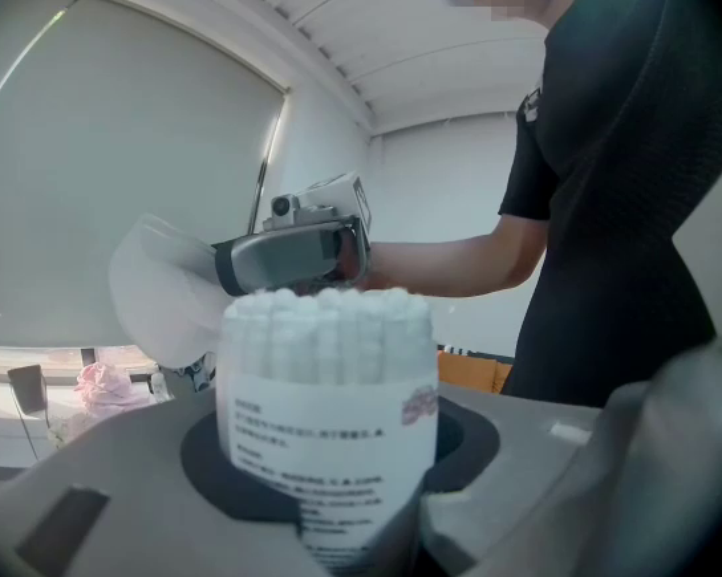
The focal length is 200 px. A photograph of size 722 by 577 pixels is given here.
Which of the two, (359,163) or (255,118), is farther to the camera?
(359,163)

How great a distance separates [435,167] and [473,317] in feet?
4.658

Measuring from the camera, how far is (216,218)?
3.310 ft

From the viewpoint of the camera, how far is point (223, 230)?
3.480 ft

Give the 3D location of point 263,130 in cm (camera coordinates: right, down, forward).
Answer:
(-70.4, -116.2, 111.4)

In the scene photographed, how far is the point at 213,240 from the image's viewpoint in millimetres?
1014

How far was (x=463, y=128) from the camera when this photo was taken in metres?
1.527

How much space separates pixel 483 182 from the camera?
1.510m

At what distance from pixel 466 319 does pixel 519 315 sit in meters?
0.423

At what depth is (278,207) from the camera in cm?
17.6

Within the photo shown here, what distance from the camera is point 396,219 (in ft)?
6.188

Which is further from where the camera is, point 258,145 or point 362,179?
point 362,179

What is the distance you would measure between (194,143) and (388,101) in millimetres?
1866

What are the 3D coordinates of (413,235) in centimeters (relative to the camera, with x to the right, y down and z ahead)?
(49.6, -49.2, 182.1)

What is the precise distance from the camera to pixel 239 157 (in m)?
1.028

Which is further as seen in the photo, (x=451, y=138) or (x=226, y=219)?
(x=451, y=138)

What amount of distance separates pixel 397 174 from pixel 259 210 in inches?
56.14
